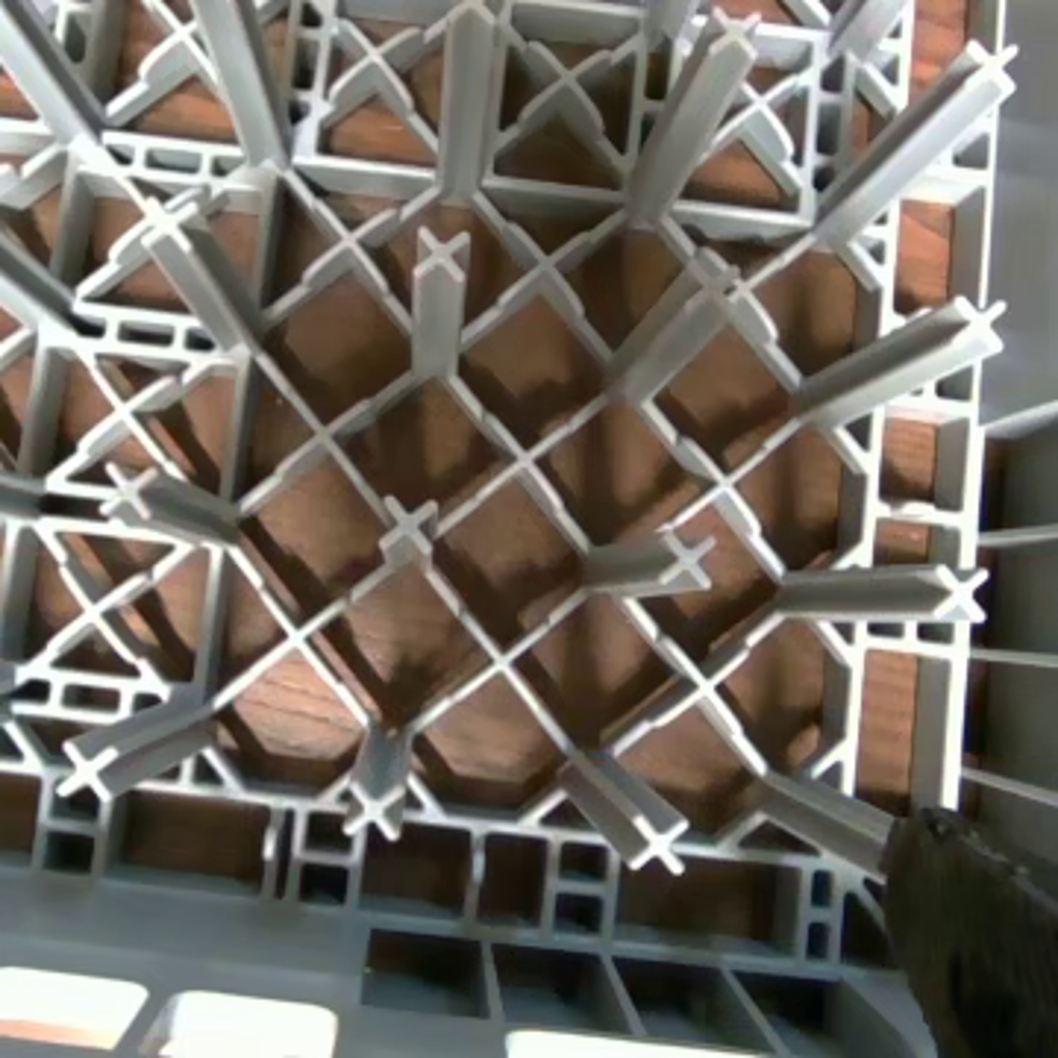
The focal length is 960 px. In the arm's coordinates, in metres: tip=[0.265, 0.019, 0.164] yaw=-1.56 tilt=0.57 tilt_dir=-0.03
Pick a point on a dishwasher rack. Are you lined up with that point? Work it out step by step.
Dishwasher rack: pixel (424, 530)
Spot straight below the gripper: (408, 722)
Gap right in the image ≈ 0.004 m
Gap up in the image ≈ 0.052 m
Image right, in the arm's axes = (cos(yaw), sin(yaw)) = (cos(-1.56), sin(-1.56)) = (0.011, -1.000)
Image up, in the arm's axes = (-sin(yaw), cos(yaw)) = (1.000, 0.011)
Move = gap right · image right + gap up · image up = 0.004 · (0.011, -1.000) + 0.052 · (1.000, 0.011) = (0.052, -0.003) m
Target = tip + move = (0.265, 0.019) + (0.052, -0.003) = (0.317, 0.016) m
Length of the move = √(0.052² + (-0.003)²) = 0.052 m
Lined up (within 0.02 m)? 0.052 ≥ 0.02, so no
